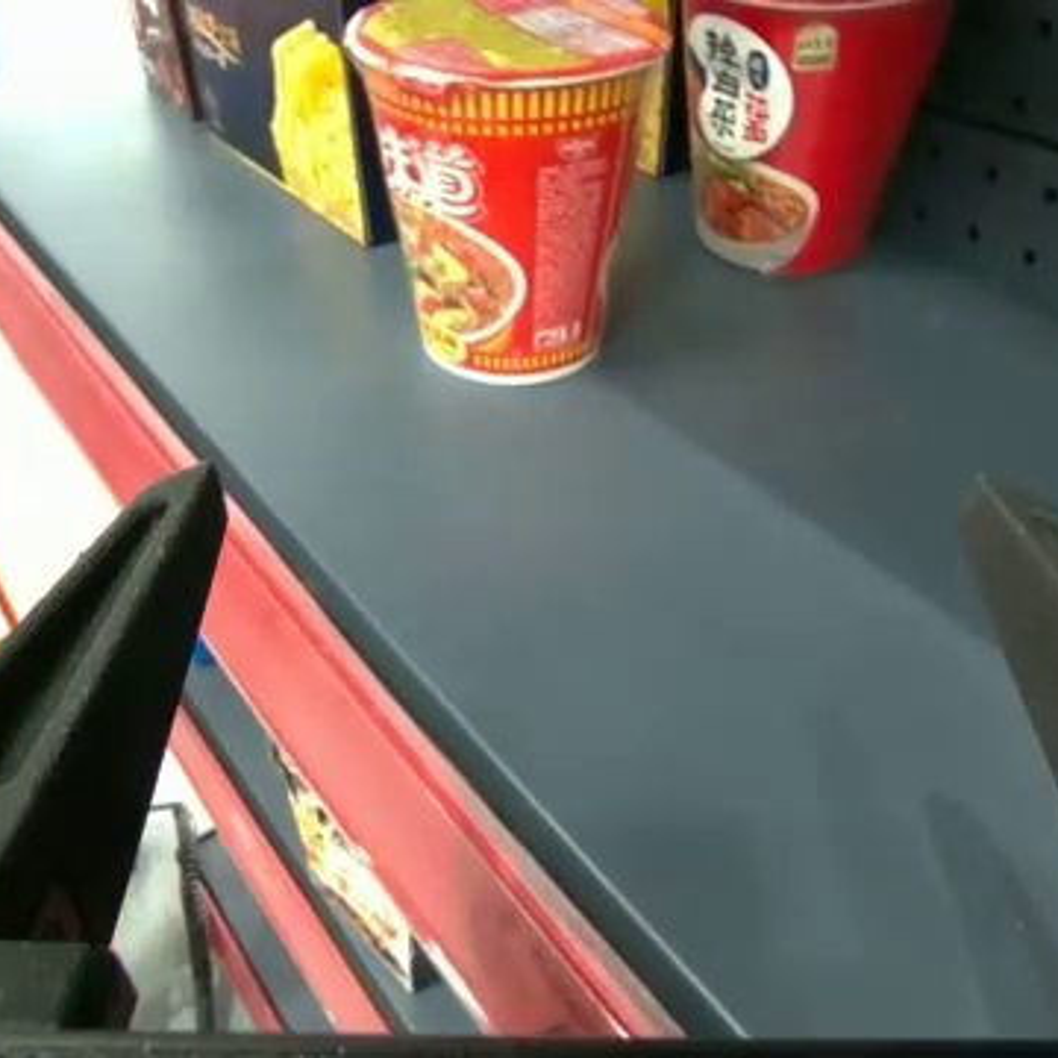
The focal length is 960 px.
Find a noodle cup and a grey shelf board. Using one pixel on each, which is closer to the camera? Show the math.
Noodle cup: at (806, 69), depth ≈ 33.9 cm
Grey shelf board: at (630, 562), depth ≈ 28.3 cm
Depths: 28.3 < 33.9
Answer: grey shelf board
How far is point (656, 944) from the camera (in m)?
0.205
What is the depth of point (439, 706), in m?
0.249
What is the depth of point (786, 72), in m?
0.342
